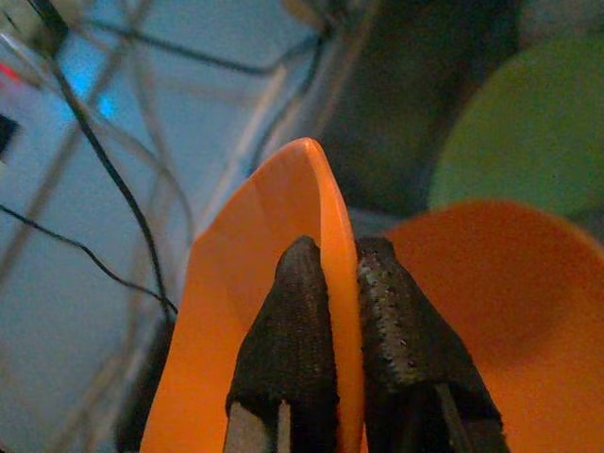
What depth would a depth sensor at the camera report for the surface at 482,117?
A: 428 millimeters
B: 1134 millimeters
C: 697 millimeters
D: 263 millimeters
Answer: A
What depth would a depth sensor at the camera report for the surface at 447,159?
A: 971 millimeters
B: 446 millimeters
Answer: B
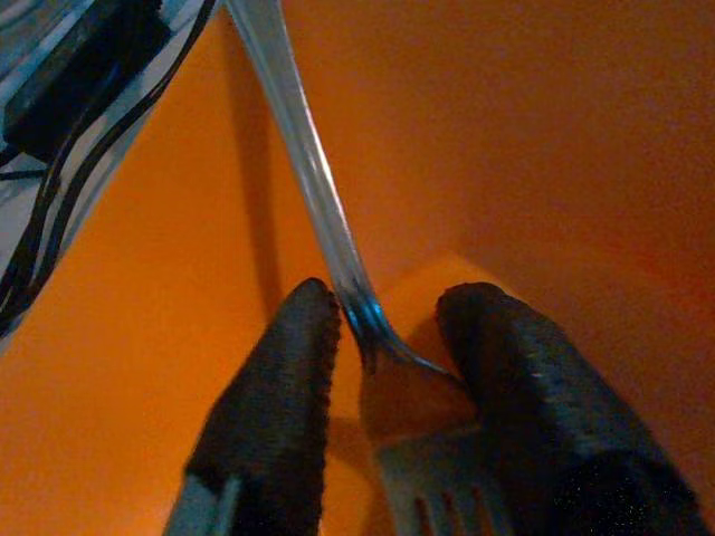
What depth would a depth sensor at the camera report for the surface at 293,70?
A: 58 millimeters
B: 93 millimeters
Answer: B
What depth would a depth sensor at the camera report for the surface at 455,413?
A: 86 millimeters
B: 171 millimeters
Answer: A
